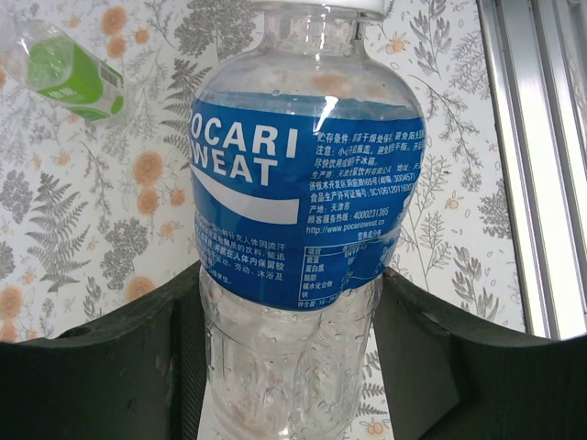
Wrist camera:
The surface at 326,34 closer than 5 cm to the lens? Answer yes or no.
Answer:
No.
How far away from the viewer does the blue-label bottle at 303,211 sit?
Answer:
About 7.6 cm.
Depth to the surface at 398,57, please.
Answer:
About 36.1 cm.
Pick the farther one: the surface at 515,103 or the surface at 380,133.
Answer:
The surface at 515,103.
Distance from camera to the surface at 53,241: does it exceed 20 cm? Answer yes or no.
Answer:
Yes.
